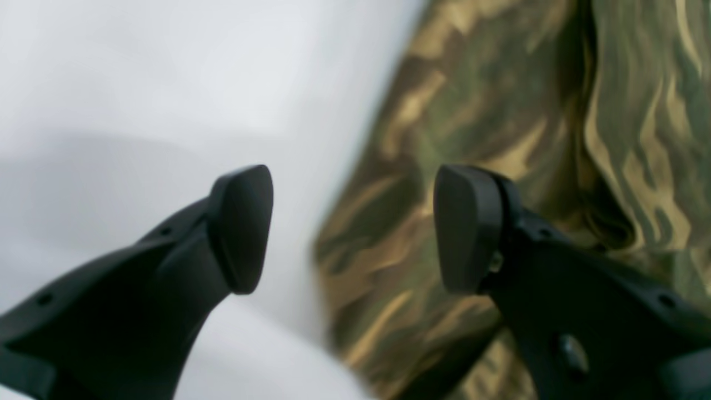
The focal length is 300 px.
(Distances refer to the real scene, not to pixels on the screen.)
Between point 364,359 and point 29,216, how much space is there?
7.52 inches

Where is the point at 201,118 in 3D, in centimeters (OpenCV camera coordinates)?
(-7.9, -4.2, 14.9)

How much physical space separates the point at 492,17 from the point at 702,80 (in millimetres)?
107

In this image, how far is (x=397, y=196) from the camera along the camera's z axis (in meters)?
0.15

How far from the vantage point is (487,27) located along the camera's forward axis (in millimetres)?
140

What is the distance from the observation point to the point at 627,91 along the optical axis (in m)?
0.14

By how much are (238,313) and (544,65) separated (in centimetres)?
19.6

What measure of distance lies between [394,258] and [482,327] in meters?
0.06

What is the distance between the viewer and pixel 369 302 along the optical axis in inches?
6.08

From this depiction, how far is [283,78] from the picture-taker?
14.7 cm

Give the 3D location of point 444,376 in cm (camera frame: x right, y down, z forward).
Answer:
(4.5, 9.5, 16.4)

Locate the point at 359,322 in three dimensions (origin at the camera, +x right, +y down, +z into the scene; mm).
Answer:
(-1, 62, 156)

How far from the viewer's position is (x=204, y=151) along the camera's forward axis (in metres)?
0.15

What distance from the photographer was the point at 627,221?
15.0 centimetres

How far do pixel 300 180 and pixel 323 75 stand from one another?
0.172ft

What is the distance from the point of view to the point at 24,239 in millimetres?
155

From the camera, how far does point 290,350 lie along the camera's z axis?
161 millimetres

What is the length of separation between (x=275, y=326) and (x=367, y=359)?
0.05 m
